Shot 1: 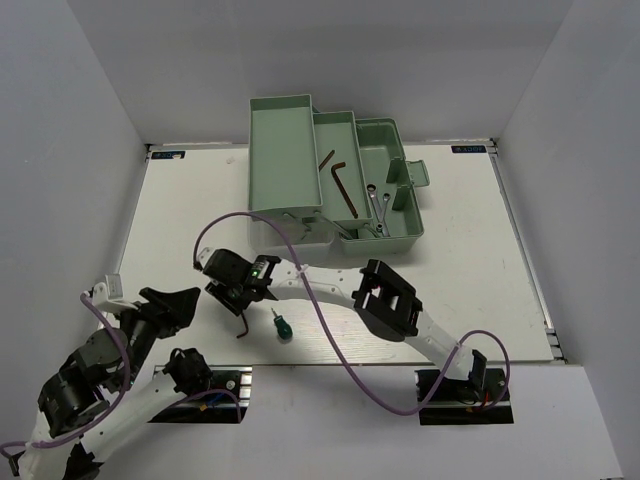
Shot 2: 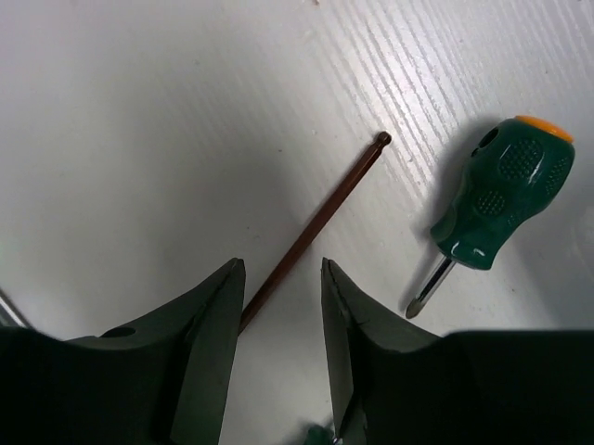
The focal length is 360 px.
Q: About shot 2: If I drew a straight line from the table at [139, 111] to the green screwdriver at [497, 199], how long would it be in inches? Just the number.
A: 6.0
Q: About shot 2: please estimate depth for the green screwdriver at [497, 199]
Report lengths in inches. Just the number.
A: 5.3
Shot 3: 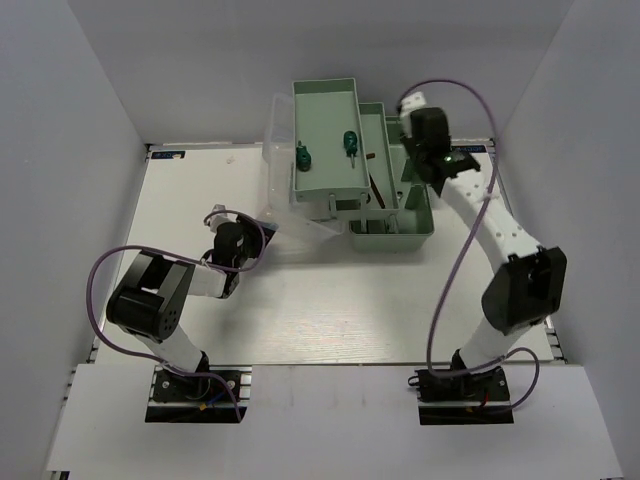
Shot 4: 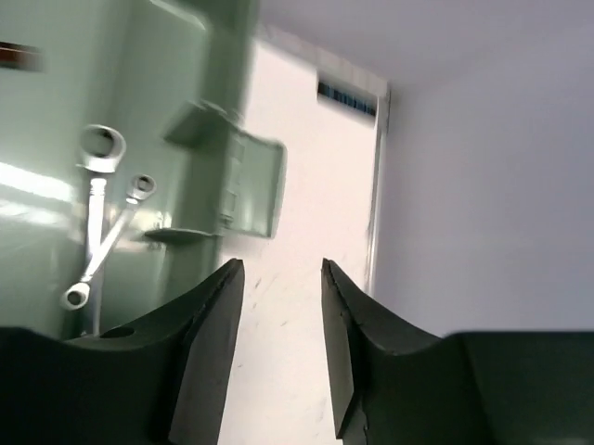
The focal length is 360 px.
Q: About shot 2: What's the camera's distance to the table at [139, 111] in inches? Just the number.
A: 6.3
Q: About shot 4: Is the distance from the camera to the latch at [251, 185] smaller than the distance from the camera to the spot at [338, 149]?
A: Yes
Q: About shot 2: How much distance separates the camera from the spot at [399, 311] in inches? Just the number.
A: 7.1
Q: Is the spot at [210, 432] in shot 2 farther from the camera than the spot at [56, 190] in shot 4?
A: No
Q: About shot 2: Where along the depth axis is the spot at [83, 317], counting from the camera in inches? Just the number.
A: 7.5
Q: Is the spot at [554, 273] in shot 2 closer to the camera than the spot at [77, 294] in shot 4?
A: Yes
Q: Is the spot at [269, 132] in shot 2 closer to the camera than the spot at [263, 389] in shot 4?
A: Yes
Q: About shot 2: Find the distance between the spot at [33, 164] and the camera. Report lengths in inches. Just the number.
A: 6.7
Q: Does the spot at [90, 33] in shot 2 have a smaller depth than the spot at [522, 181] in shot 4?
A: Yes
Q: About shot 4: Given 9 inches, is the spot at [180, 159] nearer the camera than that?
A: No
